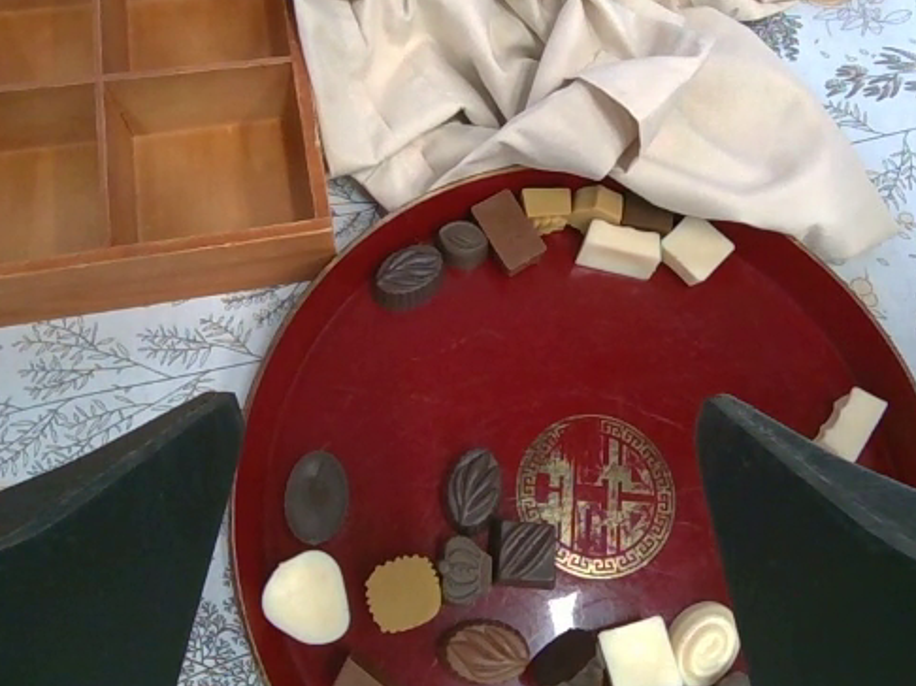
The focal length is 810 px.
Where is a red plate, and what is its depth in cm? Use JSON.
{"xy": [562, 357], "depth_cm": 36.9}
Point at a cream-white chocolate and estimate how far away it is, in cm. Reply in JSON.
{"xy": [634, 645], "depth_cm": 31.2}
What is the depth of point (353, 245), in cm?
35.3
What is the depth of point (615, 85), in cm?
33.4
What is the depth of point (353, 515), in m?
0.332
